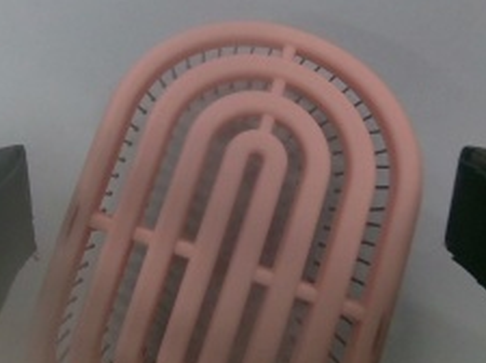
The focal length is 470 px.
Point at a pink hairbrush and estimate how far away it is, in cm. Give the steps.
Location: (230, 258)
Opposite edges: (70, 208), (417, 208)
Span in pixels = 417 - 70 = 347 px
Actual span ≈ 7.5 cm
Depth = focal length · actual span / span in pixels = 470 · 7.5 / 347 = 10.2 cm
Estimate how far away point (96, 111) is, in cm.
14.1
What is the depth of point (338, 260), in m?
0.100
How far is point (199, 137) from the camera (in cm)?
10.6
